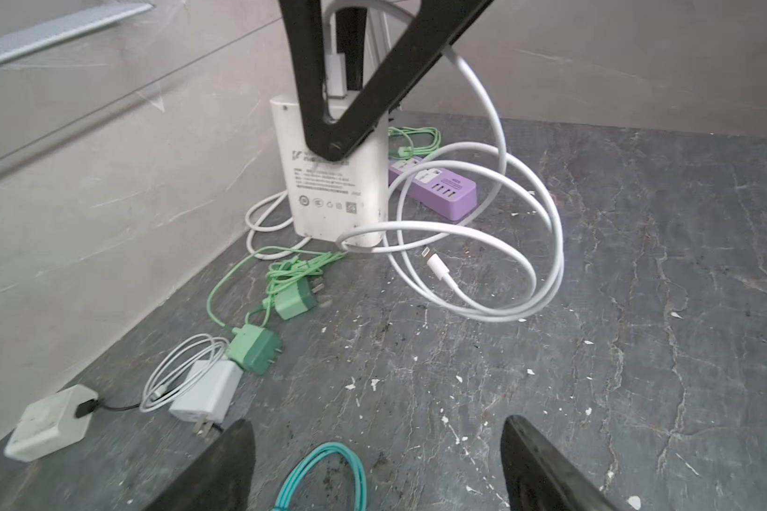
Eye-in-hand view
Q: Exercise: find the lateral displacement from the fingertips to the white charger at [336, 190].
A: left 1.6 centimetres
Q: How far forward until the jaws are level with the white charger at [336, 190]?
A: approximately 7.4 centimetres
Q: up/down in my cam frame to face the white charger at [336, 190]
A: up
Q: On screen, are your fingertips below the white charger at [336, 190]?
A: yes
